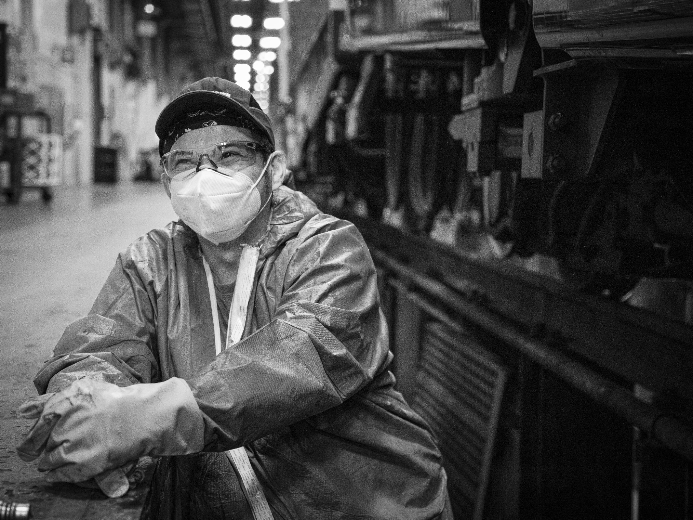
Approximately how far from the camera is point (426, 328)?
18.5 feet

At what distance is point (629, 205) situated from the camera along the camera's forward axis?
360 cm

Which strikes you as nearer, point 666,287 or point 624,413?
point 624,413

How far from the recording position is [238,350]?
1.60m

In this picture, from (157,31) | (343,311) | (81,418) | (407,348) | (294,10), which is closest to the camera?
(81,418)

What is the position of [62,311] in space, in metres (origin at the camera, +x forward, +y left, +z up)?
(3.08, 1.16, -0.21)

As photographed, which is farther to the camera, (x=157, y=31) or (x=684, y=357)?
(x=157, y=31)

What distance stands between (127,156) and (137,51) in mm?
4721

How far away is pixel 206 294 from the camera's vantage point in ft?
6.40

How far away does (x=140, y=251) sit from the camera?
191 cm

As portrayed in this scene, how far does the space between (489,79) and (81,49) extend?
20520 mm

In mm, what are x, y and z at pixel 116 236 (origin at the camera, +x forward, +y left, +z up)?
(5627, 1711, 175)

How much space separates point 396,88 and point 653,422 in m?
3.19

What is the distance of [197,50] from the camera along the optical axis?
44.8 meters

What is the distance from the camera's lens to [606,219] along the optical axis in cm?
374

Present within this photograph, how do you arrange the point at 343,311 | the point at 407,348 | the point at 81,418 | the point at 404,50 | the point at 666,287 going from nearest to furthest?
the point at 81,418
the point at 343,311
the point at 404,50
the point at 666,287
the point at 407,348

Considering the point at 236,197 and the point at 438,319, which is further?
the point at 438,319

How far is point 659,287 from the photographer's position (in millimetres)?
4682

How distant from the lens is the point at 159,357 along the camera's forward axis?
1925mm

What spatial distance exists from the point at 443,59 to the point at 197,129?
6.30 ft

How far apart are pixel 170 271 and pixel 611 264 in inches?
91.1

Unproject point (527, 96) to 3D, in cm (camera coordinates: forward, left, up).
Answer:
(257, -62, 55)

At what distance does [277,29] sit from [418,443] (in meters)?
30.7
